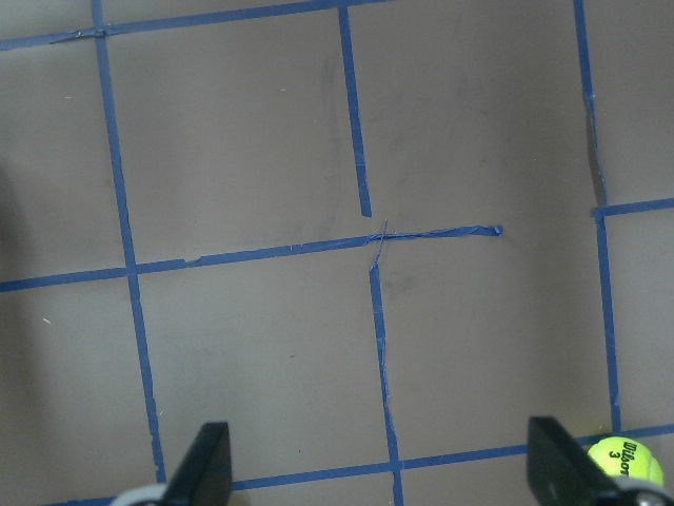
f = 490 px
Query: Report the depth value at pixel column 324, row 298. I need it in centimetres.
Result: Around 50.1 centimetres.
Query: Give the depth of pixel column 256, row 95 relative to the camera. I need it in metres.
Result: Pixel column 256, row 95 sits about 0.488 metres away.
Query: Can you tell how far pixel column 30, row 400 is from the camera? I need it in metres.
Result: About 0.503 metres.
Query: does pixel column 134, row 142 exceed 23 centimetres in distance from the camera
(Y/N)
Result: Y
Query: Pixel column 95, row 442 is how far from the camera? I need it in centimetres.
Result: Estimated at 50.7 centimetres.
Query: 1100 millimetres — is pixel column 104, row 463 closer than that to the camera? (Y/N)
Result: Y
